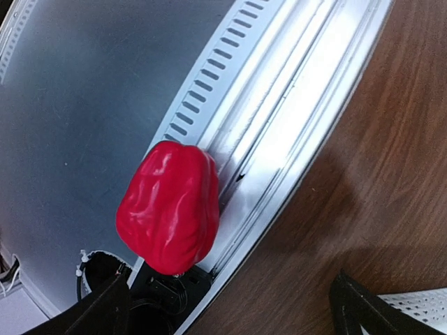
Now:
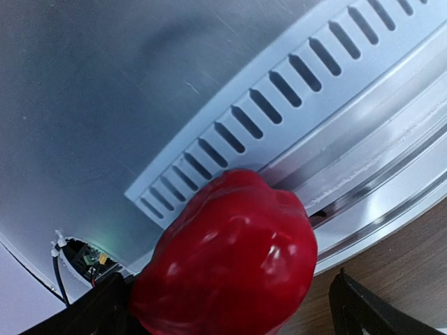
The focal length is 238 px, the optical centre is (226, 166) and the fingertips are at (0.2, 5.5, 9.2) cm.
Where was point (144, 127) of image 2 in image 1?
[137, 139]
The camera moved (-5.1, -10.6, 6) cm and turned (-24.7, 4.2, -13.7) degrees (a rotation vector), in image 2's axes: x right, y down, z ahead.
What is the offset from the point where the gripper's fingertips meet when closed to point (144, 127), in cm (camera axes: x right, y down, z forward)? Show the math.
Match in image 1: (137, 139)
Lens distortion: small
Without the rotation = (137, 139) rotated by (24.7, -4.2, 13.7) degrees = (122, -10)
Shift in y = -10 - 127 = -137 px
Pixels from centre = -10 - 166 = -176 px
Depth = (focal length * move down - pixels from centre * move ahead) / shift = (238 * (-10.6) - (-176) * 6) / (-137) = (-2522.8 - (-1056)) / (-137) = -1466.8 / (-137) = 10.7 cm
Right of the camera ≈ -3.9 cm
Down from the camera ≈ -1.8 cm
Offset = (right, down, depth) - fingertips = (-3.9, -1.8, 10.7) - (0.2, 5.5, 9.2) = (-4.1, -7.3, 1.5) cm
Would closing now pinch that exact spot? no
